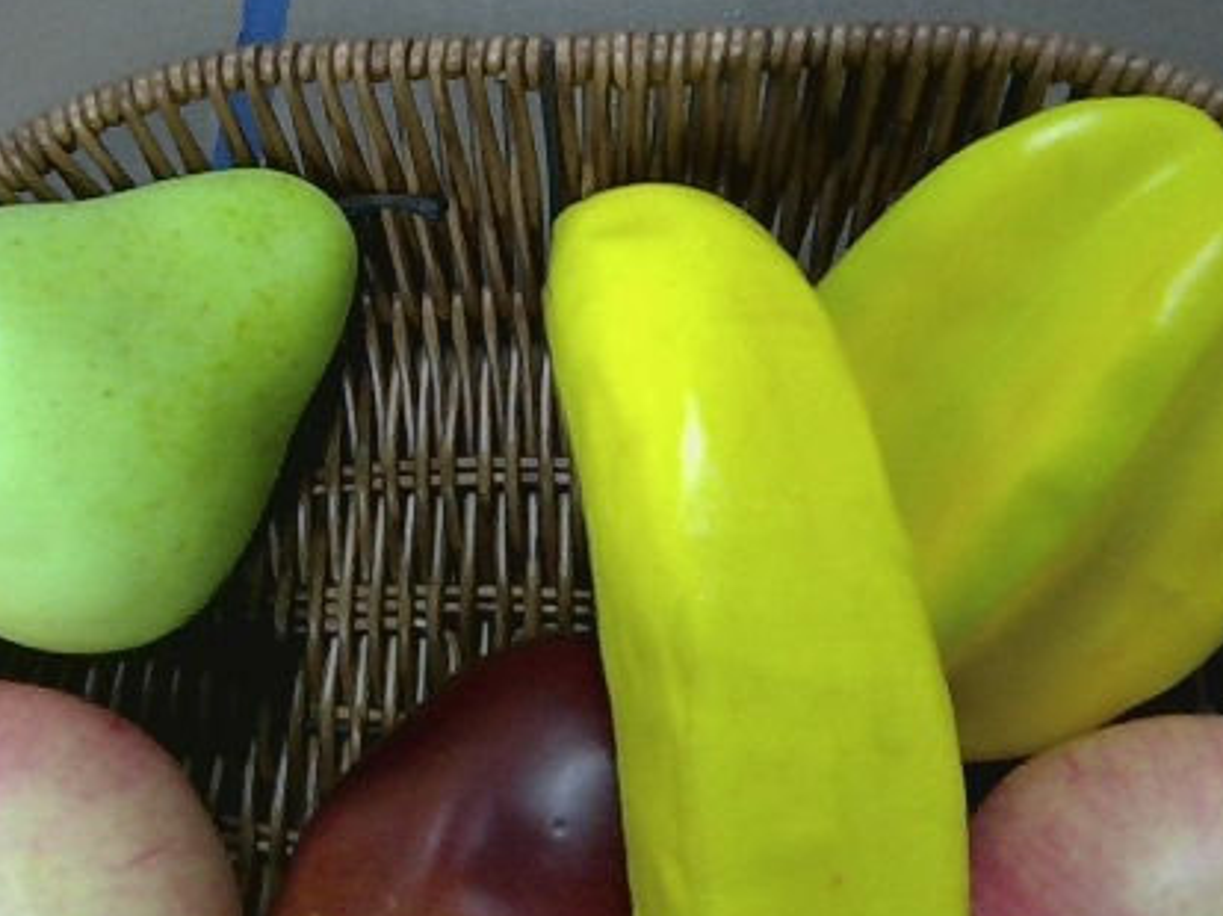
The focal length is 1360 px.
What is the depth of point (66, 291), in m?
0.196
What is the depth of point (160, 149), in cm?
23.9
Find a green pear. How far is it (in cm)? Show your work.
Position in the image: (45, 400)
Endpoints: (48, 205), (118, 645)
Apparent size = √((118 − 48)² + (645 − 205)²) = 446 px
Actual size ≈ 6.8 cm
Depth = focal length × actual size / apparent size = 1360 × 6.8 / 446 = 20.7 cm
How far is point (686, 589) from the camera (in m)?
0.150
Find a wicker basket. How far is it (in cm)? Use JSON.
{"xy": [418, 548], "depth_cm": 25.0}
